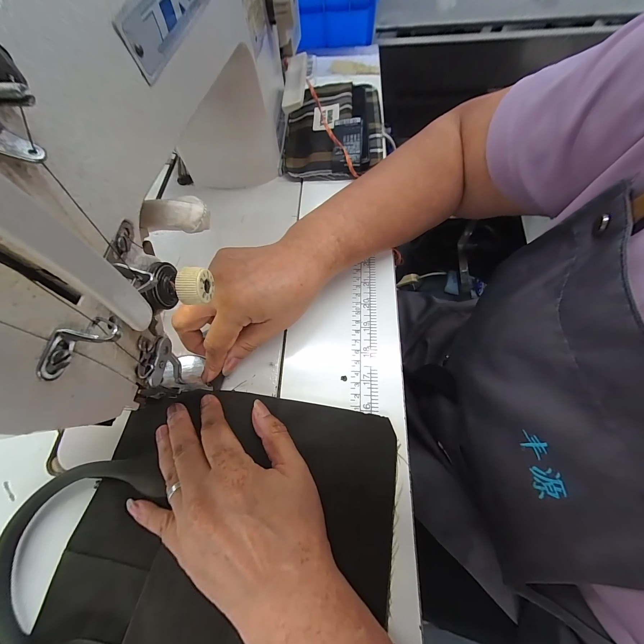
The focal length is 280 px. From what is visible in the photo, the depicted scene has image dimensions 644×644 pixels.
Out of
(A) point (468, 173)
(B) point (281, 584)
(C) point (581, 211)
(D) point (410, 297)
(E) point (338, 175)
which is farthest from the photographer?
(D) point (410, 297)

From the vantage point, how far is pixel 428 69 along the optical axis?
0.573 metres

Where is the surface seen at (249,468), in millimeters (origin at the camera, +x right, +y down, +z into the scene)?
(-45, 92, 174)

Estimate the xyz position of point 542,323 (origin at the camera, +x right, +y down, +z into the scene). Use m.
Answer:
(0.145, 0.001, 0.182)

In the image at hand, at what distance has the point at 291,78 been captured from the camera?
1.124 feet

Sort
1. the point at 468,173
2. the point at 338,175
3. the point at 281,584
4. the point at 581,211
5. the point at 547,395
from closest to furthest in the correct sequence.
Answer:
the point at 281,584 < the point at 547,395 < the point at 581,211 < the point at 468,173 < the point at 338,175

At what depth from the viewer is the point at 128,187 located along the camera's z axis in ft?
0.405

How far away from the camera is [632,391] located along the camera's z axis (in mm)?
136

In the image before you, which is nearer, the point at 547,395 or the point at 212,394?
the point at 547,395

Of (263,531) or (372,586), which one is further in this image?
(372,586)

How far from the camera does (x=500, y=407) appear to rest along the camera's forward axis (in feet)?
0.669

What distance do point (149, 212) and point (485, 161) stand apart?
276 mm

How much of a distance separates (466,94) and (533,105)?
61.0 cm

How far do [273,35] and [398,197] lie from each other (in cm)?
24.1

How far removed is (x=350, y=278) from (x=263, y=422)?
0.161 meters

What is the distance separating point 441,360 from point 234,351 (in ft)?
0.928

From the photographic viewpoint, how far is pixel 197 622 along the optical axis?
173 mm

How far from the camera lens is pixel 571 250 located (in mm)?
203

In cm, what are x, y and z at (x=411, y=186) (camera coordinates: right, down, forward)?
(8.4, -12.7, 26.0)

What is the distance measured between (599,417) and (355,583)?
0.590 feet

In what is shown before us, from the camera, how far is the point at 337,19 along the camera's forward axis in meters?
0.469

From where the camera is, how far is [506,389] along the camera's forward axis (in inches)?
7.90

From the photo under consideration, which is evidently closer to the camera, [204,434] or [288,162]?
[204,434]
